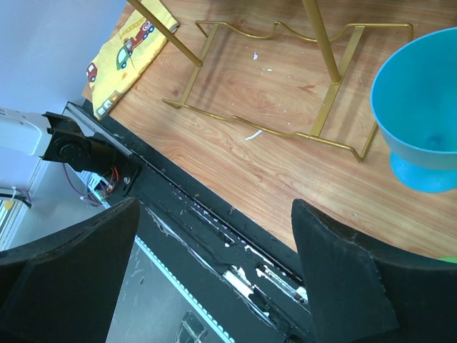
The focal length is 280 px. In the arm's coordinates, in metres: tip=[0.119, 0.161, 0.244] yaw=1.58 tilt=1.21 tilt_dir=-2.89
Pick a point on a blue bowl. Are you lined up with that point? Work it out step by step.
Blue bowl: at (413, 98)
Going straight down, the gripper lands at: (322, 229)
Offset right in the picture ≈ 0.106 m
Offset up in the picture ≈ 0.093 m
Picture right, in the arm's axes = (cos(yaw), sin(yaw)) = (cos(1.58), sin(1.58)) = (-0.009, 1.000)
Picture up, in the arm's axes = (-sin(yaw), cos(yaw)) = (-1.000, -0.009)
Move = offset right × picture right + offset up × picture up = 0.106 × (-0.009, 1.000) + 0.093 × (-1.000, -0.009) = (-0.094, 0.105) m
New position = tip + move = (0.119, 0.161) + (-0.094, 0.105) = (0.025, 0.266) m
Distance to move = √((-0.094)² + 0.105²) = 0.141 m
Lined up (within 0.02 m)? 0.141 ≥ 0.02, so no
